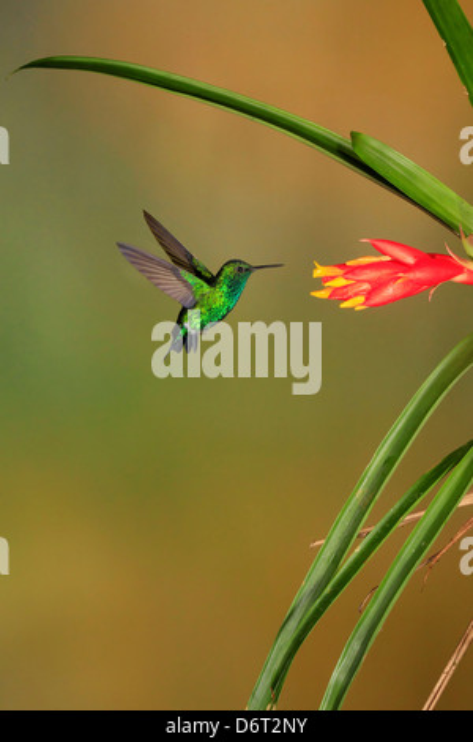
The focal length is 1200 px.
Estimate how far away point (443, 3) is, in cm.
59.7
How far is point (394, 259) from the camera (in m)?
0.58
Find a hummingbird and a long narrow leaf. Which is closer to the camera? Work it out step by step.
Hummingbird: at (191, 283), depth ~ 70.3 cm
Long narrow leaf: at (242, 108), depth ~ 62.8 cm
Compare the depths: 62.8 < 70.3
Closer: long narrow leaf
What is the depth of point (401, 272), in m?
0.58
